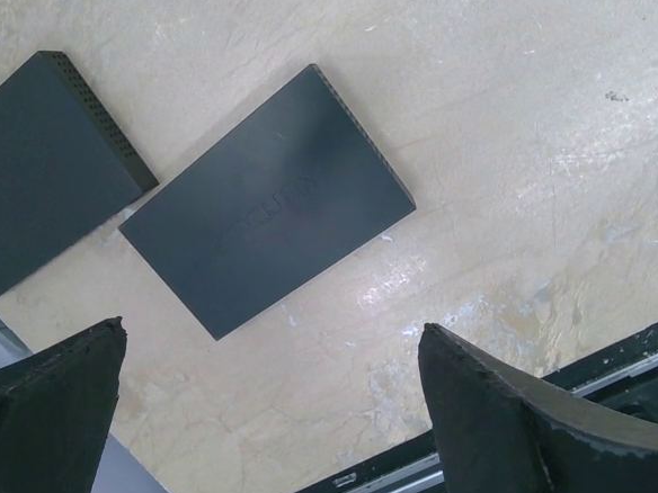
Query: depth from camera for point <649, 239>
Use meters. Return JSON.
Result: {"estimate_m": 0.299}
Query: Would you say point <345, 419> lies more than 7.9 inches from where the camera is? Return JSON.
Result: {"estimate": true}
